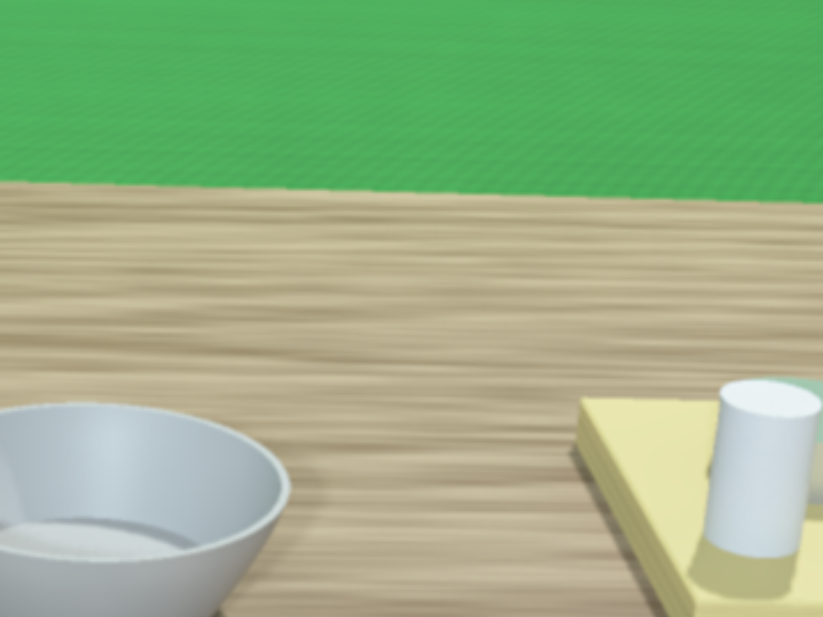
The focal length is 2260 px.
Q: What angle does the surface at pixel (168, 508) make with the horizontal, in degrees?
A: 60
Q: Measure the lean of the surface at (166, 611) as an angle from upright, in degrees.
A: 29
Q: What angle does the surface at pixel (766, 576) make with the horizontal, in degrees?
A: 0
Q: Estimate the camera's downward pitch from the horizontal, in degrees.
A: 19
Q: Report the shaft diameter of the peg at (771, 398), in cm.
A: 1.4
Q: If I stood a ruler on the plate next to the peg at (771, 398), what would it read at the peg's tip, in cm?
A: 2.2
